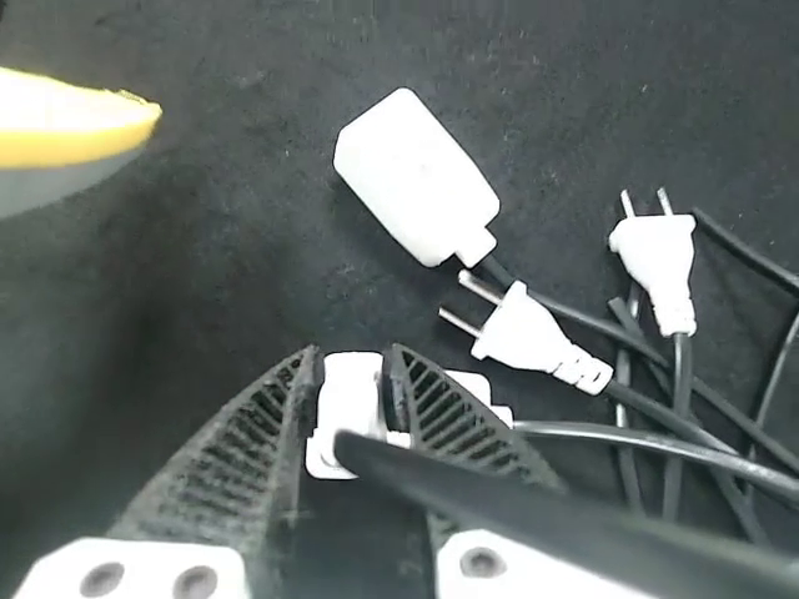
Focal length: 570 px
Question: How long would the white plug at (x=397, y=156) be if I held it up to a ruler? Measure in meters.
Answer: approximately 0.057 m

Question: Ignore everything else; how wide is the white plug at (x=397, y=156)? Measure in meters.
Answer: approximately 0.034 m

